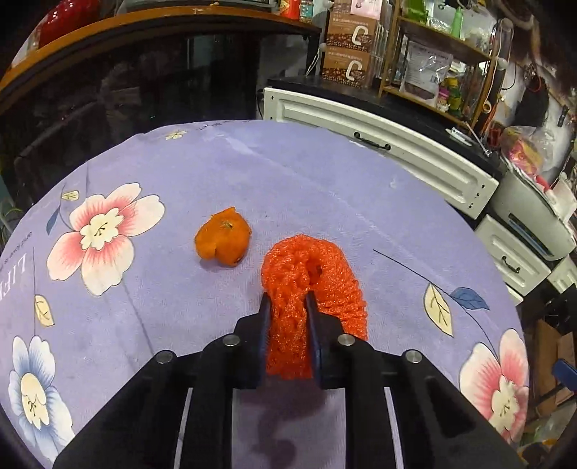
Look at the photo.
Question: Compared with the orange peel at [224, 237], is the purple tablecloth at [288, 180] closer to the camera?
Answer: No

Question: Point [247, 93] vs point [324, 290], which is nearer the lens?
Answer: Point [324, 290]

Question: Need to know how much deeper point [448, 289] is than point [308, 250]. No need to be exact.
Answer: 29 millimeters

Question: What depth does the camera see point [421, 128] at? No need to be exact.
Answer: 460 millimeters

